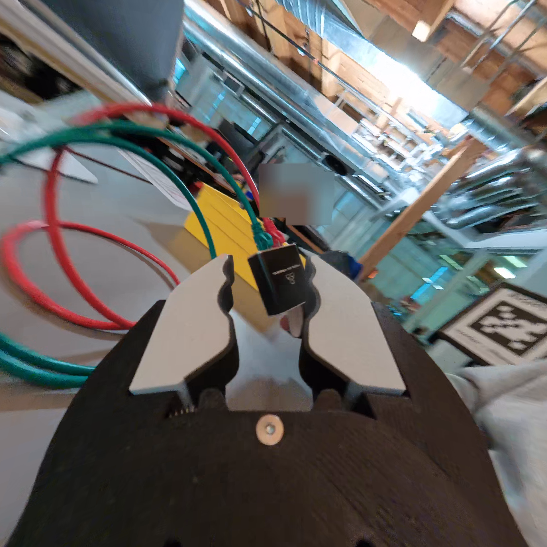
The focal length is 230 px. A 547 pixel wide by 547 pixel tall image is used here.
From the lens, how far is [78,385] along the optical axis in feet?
0.444

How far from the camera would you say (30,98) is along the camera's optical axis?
2.789 m

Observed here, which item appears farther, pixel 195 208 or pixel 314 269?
pixel 195 208

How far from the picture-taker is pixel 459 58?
8.071 feet

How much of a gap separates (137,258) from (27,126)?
281mm

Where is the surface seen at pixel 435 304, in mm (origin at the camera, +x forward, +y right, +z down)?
(3747, 2640, 500)

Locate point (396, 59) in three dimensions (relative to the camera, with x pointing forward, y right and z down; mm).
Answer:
(2135, 1143, -1989)

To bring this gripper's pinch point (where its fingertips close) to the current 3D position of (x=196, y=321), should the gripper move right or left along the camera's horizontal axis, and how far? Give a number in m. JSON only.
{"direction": "left", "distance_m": 0.026}

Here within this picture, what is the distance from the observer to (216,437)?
0.049m

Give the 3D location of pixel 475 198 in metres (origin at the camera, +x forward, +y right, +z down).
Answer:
(2.697, 2.368, -0.885)

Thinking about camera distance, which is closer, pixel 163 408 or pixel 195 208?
pixel 163 408

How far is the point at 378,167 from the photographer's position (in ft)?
16.116

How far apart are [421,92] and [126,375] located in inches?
123.86

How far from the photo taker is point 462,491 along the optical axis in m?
0.045

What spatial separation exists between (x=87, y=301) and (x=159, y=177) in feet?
2.199

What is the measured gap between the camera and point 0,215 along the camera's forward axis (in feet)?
0.650

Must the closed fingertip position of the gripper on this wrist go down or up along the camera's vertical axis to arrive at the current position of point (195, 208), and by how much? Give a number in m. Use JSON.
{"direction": "up", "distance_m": 0.045}

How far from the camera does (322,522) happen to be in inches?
1.51

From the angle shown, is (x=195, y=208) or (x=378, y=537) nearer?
(x=378, y=537)

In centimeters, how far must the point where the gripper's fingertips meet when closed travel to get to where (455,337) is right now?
92.2

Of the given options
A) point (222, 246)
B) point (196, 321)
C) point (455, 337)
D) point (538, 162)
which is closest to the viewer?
point (196, 321)

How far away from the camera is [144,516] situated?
0.128 ft

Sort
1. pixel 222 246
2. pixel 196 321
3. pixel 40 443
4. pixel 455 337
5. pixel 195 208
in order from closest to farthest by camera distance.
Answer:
pixel 196 321 → pixel 40 443 → pixel 195 208 → pixel 222 246 → pixel 455 337

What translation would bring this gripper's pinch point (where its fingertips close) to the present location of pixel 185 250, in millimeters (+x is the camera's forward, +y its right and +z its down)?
(260, -154, -32)

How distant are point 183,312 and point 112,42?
0.388 m

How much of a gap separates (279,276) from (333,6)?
326.3 cm

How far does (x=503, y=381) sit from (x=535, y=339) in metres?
0.542
